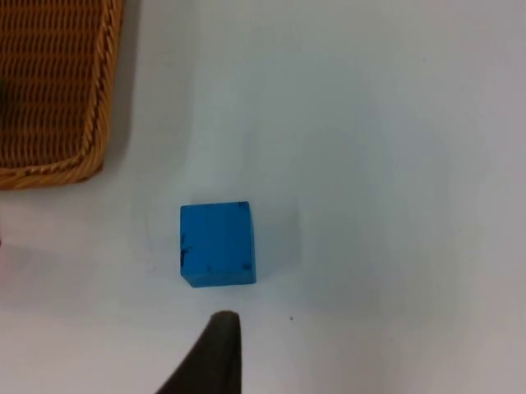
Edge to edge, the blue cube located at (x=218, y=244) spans 2 inches.
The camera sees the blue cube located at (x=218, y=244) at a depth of 13 inches.
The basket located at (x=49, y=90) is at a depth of 17 inches.
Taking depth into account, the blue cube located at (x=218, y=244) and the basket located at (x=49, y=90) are 9 inches apart.
